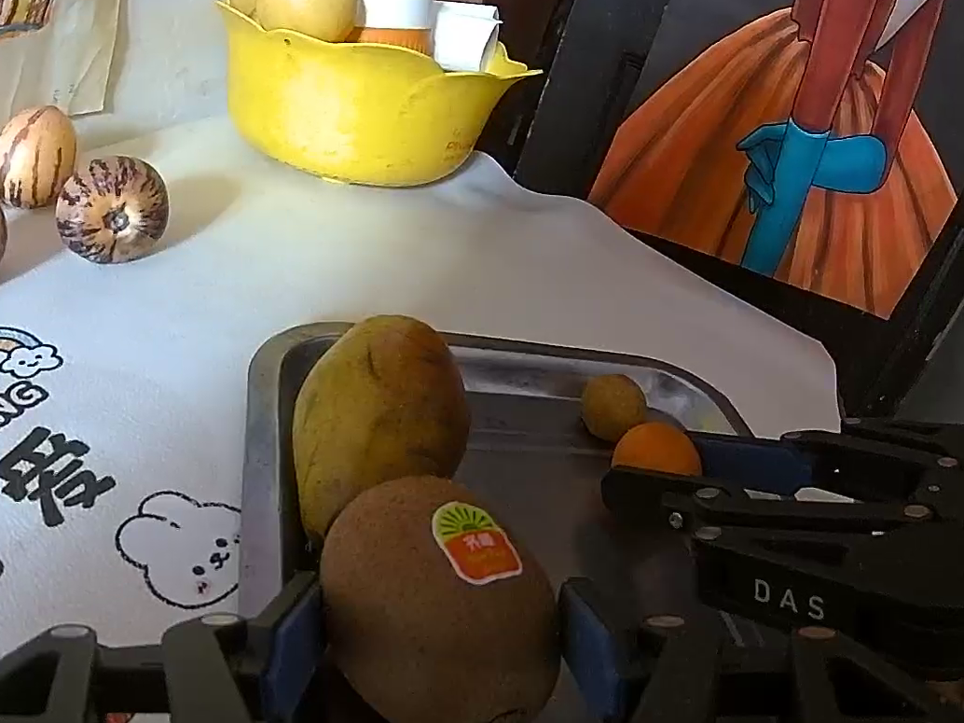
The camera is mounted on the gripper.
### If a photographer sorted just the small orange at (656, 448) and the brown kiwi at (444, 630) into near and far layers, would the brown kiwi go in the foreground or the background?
the foreground

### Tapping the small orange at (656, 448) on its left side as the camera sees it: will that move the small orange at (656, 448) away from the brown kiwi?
yes

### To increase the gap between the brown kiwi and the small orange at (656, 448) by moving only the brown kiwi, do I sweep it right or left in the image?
left

